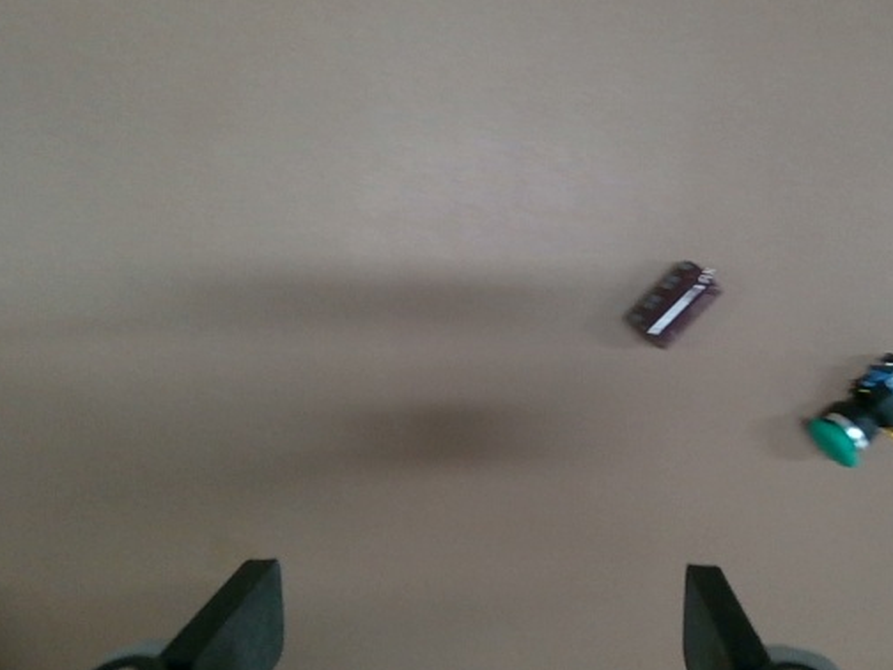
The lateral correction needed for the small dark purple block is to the right.
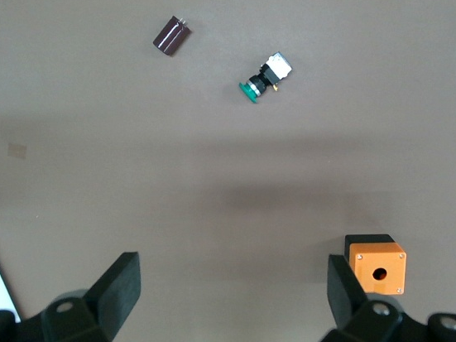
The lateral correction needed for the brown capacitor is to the left.
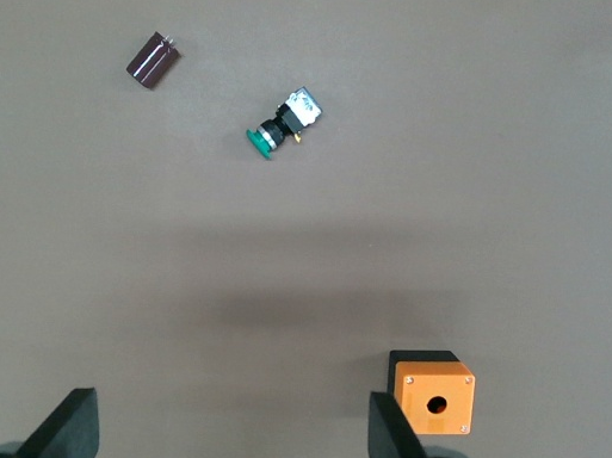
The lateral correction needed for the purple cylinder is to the left.
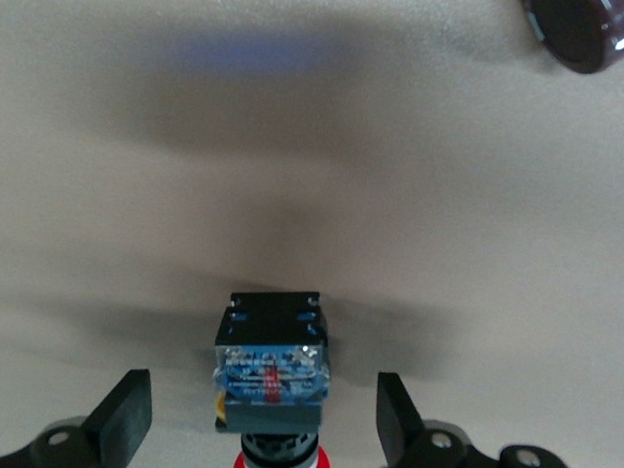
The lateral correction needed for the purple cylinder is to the right.
